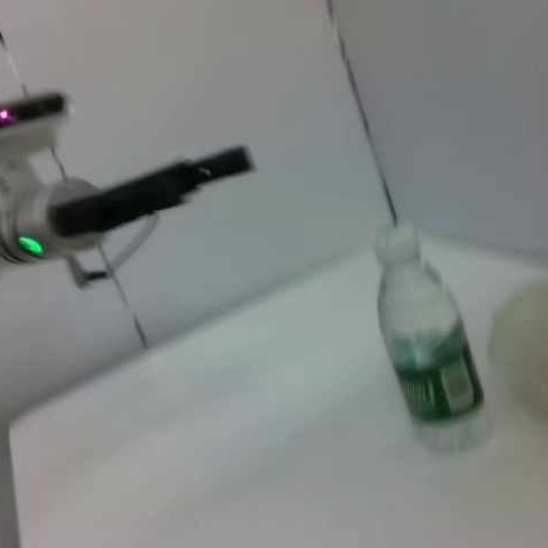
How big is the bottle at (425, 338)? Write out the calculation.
True span: about 17.7 cm
Opposite edges: (388, 227), (462, 450)
Span in the image = sqrt((462 - 388)^2 + (450 - 227)^2) = 235 px
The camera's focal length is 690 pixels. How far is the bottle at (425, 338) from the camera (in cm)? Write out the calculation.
Depth = focal length * true span / span in the image = 690 * 17.7 / 235 = 52.0 cm
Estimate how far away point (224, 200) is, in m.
0.93
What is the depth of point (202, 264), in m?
0.94
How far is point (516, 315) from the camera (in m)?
0.59
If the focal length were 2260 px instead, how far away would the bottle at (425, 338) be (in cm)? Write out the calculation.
Depth = focal length * true span / span in the image = 2260 * 17.7 / 235 = 170.2 cm
